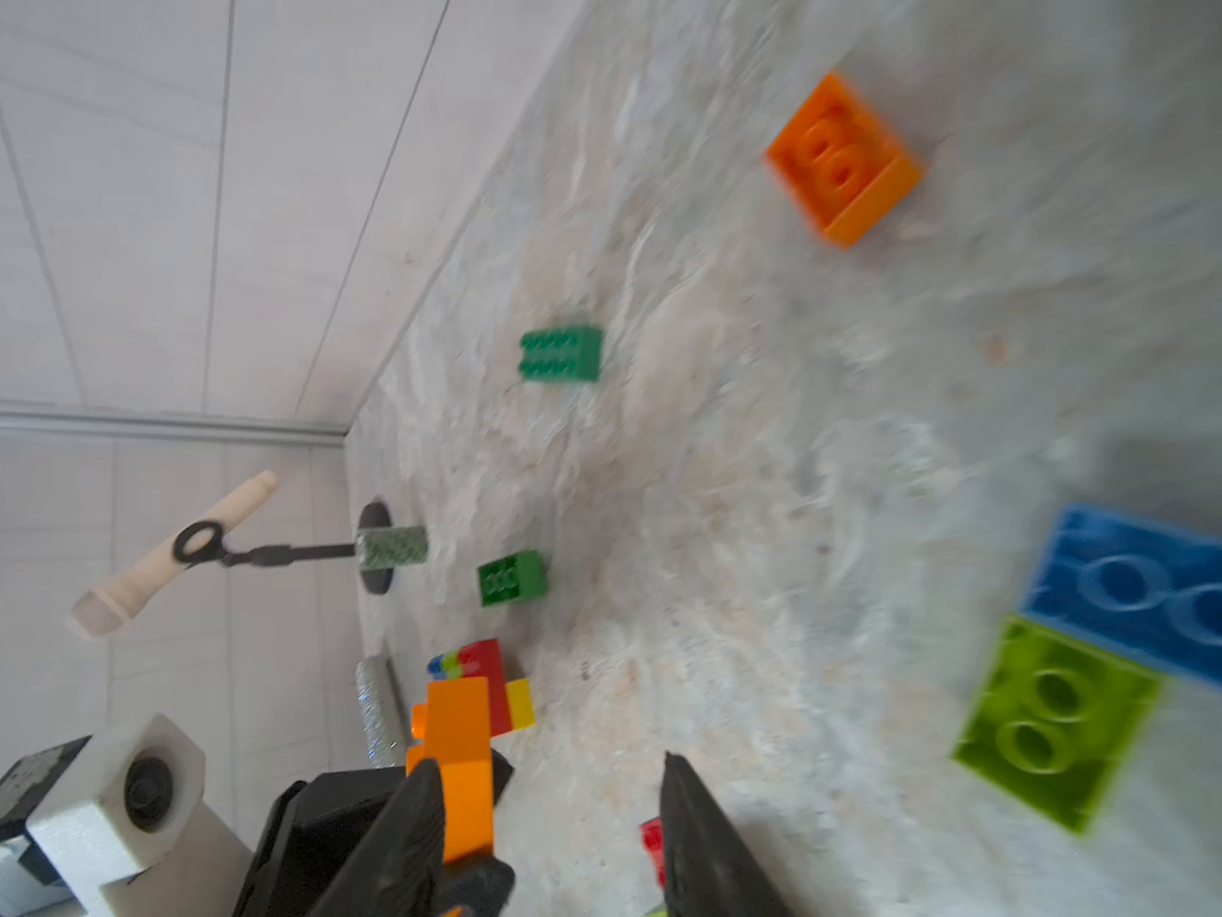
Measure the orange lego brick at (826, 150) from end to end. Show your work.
Actual size ≈ 5.3 cm
Edges: (794, 115), (885, 214)
Size in the image = sqrt((885 - 794)^2 + (214 - 115)^2) = 134 px
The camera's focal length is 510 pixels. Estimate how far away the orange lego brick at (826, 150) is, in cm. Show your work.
Depth = focal length * actual size / size in the image = 510 * 5.3 / 134 = 20.2 cm
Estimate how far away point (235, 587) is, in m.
0.754
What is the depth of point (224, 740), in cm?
69.5
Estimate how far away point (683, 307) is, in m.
0.283
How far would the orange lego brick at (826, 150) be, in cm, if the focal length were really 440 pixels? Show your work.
Depth = focal length * actual size / size in the image = 440 * 5.3 / 134 = 17.4 cm
